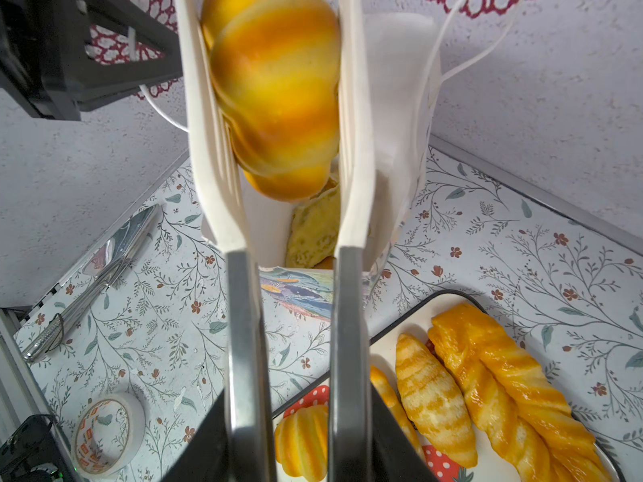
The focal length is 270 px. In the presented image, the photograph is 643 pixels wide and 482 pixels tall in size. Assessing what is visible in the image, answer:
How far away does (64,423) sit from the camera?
1.247ft

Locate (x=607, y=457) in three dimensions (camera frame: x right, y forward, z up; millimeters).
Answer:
(310, 326, -220)

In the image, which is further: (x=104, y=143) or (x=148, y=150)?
(x=148, y=150)

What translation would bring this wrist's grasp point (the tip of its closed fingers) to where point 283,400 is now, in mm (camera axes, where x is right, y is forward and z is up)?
(-47, 279, -156)

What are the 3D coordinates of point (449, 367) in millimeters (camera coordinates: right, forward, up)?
(155, 350, -145)

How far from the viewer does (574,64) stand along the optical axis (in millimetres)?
345

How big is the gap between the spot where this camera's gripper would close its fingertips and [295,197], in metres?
0.073

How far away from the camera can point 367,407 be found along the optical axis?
0.064 m

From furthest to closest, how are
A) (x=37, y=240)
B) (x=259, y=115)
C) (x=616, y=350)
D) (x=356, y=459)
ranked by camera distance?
1. (x=37, y=240)
2. (x=616, y=350)
3. (x=259, y=115)
4. (x=356, y=459)

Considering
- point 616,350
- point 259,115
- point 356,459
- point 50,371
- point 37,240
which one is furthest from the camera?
point 37,240

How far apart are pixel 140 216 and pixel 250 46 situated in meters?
0.501

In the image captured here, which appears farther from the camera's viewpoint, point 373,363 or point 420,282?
point 420,282

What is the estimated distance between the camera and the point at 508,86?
0.405m

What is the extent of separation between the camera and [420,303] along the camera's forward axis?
390mm

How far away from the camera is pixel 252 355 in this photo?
0.064 m

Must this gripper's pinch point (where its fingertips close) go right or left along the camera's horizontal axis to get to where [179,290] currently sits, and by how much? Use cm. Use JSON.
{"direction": "left", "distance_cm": 23.5}

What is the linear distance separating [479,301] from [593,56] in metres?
0.299

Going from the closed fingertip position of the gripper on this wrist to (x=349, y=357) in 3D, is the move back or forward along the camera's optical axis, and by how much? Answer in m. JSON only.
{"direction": "back", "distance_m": 0.031}

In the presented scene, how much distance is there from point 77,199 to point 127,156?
0.117 meters

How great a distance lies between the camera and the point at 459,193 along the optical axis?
0.462 m

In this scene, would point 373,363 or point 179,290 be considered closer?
point 373,363

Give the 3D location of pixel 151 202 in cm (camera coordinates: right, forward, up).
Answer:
(-33.6, 50.4, 7.1)

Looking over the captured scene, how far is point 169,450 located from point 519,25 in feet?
2.252

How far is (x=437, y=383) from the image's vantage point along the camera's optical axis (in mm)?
328

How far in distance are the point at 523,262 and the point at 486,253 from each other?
0.158 feet

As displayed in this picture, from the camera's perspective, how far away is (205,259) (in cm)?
45.5

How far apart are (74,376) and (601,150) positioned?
2.721ft
